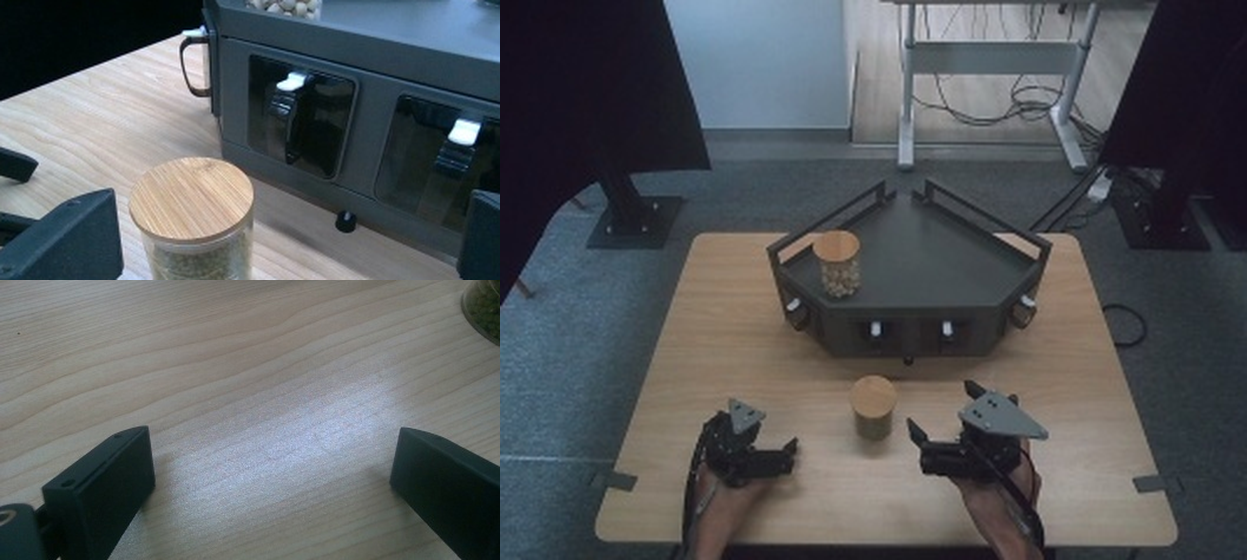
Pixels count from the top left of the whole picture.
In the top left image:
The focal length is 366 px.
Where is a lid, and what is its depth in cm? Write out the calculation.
Location: (190, 198)
Edges: (130, 201), (252, 201)
Size in the image = 252 − 130 = 122 px
True size ≈ 6.5 cm
Depth = focal length × true size / size in the image = 366 × 6.5 / 122 = 19.5 cm
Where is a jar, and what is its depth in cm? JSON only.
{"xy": [191, 237], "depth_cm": 17.4}
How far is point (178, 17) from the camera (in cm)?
144.5
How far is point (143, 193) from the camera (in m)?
0.197
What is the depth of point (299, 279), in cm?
25.8
